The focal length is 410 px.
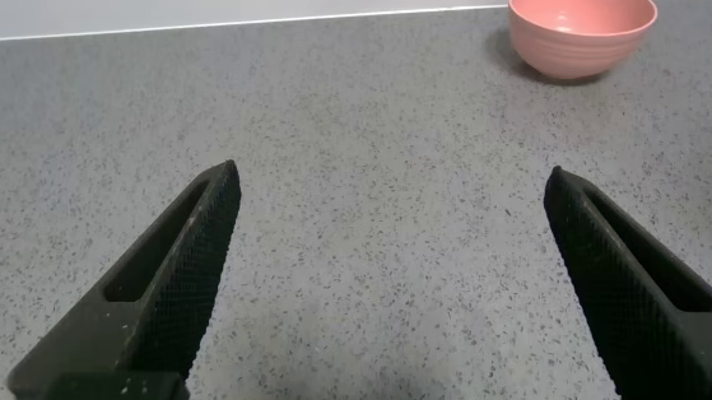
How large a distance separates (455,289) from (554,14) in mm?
387

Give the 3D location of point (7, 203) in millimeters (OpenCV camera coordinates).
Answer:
(-305, 3, 355)

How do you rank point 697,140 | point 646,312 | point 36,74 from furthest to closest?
1. point 36,74
2. point 697,140
3. point 646,312

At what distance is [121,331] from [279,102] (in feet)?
1.289

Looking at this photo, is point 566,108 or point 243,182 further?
point 566,108

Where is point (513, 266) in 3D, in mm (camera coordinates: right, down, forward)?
(109, 46, 285)

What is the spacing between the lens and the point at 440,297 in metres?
0.272

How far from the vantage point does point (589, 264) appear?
0.322 feet

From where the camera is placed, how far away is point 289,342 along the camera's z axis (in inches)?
10.07

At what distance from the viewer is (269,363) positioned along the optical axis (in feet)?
0.809

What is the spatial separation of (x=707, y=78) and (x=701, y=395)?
0.508 meters

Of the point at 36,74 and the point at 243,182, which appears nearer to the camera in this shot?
the point at 243,182

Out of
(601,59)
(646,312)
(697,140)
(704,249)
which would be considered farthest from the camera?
(601,59)

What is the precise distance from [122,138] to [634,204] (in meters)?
0.466

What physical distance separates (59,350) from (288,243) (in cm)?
24.4

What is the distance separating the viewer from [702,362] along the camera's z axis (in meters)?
0.065

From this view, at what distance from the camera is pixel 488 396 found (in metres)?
0.227

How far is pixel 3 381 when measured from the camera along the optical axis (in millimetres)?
244

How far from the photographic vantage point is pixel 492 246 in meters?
0.298

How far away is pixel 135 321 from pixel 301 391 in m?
0.187

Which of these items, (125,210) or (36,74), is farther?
(36,74)

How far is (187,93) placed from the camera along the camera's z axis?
459 millimetres

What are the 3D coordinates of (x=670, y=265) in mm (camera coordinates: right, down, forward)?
(64, 13, 83)
